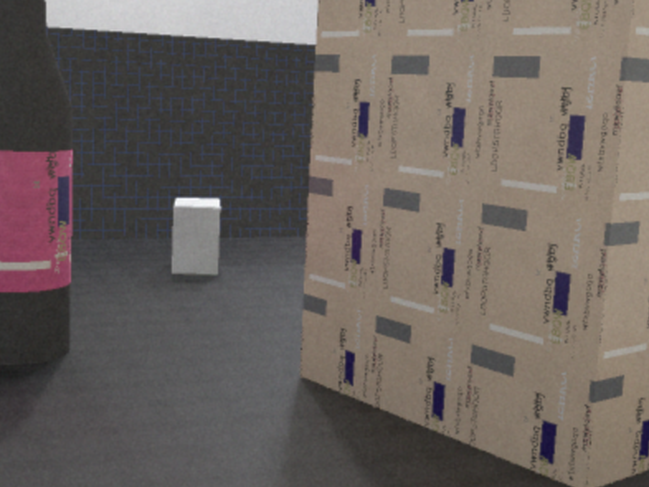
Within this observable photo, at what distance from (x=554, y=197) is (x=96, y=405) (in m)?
0.235

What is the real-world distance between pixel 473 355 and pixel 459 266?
0.131 ft

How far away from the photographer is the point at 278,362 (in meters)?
0.575

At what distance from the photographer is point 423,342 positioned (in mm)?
472

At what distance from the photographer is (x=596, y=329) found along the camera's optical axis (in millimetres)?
397

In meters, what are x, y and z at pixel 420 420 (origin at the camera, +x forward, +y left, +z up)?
(0.477, -0.045, -0.083)

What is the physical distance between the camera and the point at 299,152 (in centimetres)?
120.7

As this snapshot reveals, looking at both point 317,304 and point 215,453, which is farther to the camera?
point 317,304

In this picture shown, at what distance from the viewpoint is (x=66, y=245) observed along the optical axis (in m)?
0.556

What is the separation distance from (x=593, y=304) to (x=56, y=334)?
0.300 metres

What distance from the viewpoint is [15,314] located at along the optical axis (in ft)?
1.764

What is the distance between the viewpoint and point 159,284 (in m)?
0.775

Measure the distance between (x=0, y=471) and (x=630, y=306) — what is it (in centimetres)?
25.9

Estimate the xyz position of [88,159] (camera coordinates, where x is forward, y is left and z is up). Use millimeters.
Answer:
(1108, 260, 93)

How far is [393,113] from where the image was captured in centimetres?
47.9

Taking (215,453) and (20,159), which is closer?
(215,453)
